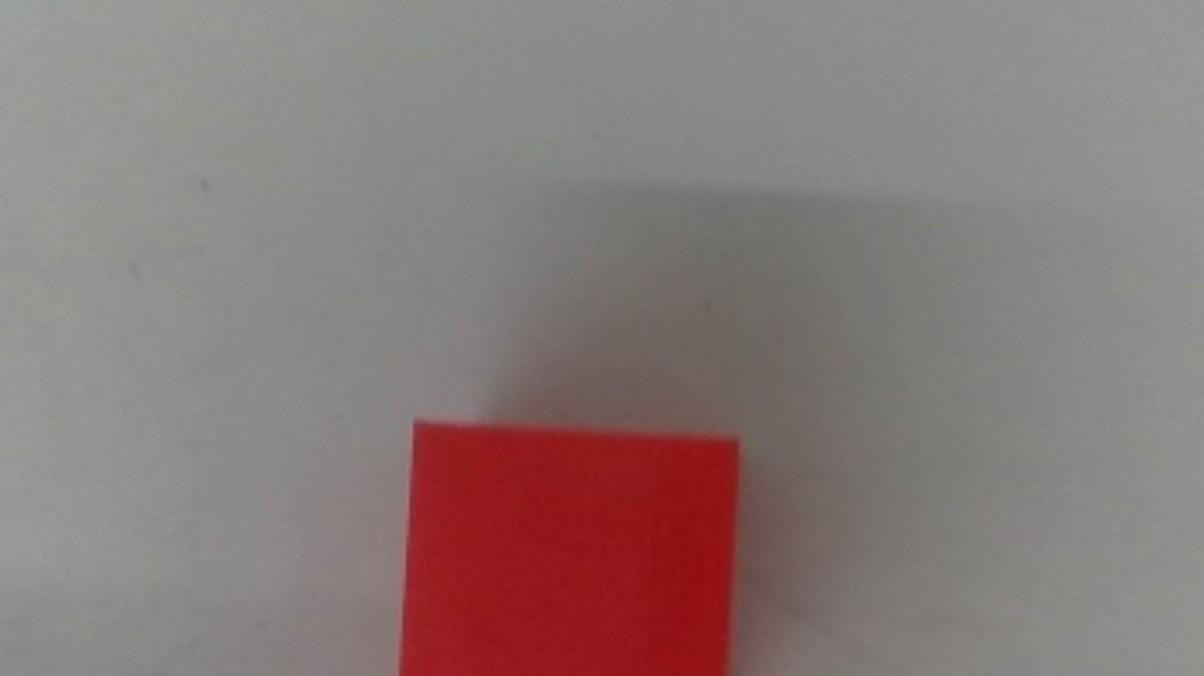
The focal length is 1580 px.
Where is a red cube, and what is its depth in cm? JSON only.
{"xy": [568, 520], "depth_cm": 19.7}
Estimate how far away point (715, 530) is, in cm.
19.7
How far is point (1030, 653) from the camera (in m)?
0.289
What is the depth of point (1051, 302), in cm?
29.2
